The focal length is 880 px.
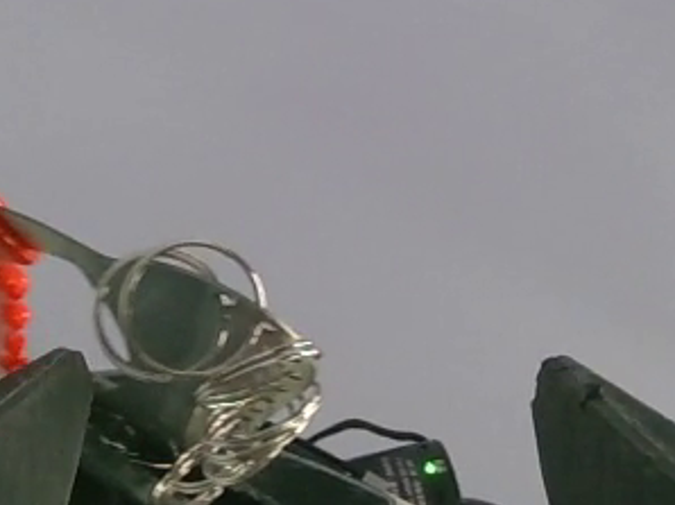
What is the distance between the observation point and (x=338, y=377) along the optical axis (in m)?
0.80

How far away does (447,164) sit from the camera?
81.3 centimetres

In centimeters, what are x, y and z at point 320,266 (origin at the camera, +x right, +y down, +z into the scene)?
(-1.6, 1.3, 80.4)

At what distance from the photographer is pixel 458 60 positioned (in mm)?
820

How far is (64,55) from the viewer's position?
0.81 meters

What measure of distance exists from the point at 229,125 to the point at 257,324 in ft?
2.24

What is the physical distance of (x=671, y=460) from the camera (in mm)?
99

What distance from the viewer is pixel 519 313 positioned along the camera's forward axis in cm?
80.6

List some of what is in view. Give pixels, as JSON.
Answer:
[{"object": "keyring", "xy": [234, 392]}]

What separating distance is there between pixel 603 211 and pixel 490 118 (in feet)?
0.44

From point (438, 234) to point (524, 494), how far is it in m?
0.25

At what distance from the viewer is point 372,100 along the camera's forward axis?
2.677ft

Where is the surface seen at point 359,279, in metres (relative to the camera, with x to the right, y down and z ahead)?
(0.019, 0.025, 0.804)

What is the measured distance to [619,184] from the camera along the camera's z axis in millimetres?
815

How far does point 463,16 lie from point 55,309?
18.19 inches
